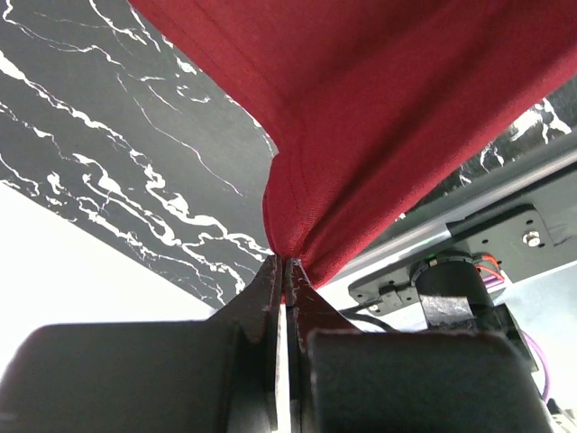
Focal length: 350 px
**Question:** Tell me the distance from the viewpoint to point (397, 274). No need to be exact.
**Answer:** Maybe 38cm.

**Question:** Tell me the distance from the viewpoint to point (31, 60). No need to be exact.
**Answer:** Maybe 24cm.

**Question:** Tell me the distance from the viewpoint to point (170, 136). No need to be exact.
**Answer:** Maybe 28cm.

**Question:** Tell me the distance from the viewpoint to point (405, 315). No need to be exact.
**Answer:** Maybe 44cm.

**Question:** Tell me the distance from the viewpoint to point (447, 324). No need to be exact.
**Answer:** Maybe 30cm.

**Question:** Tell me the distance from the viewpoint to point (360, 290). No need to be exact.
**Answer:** Maybe 40cm.

